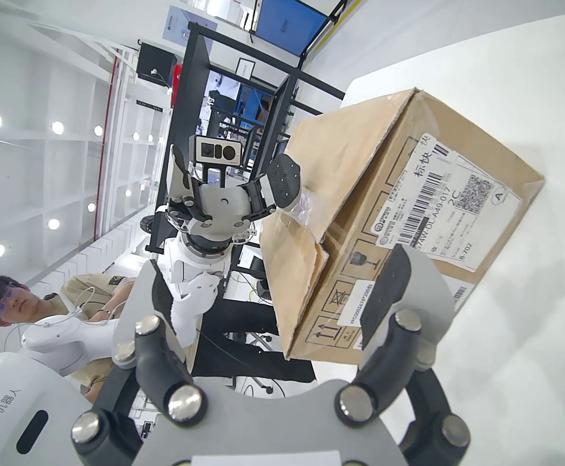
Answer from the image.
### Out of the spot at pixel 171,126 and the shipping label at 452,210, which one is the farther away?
Looking at the spot at pixel 171,126 and the shipping label at 452,210, the one further back is the spot at pixel 171,126.

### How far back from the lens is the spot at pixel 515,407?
From the viewpoint of this photo, the spot at pixel 515,407 is 163 mm away.

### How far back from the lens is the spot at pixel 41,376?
From the lens, the spot at pixel 41,376 is about 366 mm away.

